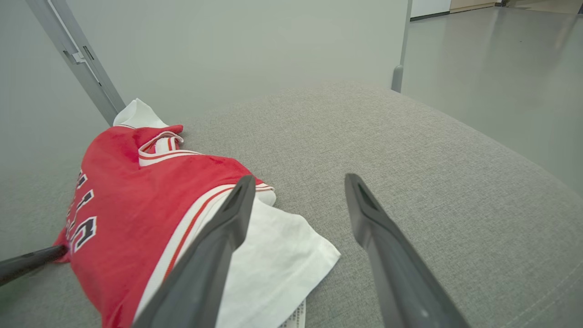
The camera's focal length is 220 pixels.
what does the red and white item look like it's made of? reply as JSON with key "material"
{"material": "fabric"}

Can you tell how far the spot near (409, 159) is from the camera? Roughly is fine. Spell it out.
two hundred fifty-six millimetres

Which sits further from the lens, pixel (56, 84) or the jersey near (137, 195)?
pixel (56, 84)

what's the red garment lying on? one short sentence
It's lying on the grey surface.

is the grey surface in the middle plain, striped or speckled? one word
speckled

